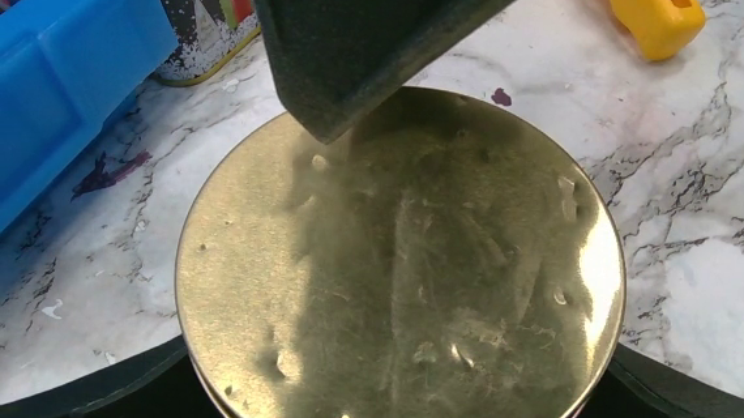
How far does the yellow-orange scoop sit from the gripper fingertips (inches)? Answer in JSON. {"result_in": 6.5}
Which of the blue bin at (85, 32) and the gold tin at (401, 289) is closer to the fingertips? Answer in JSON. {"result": "gold tin"}
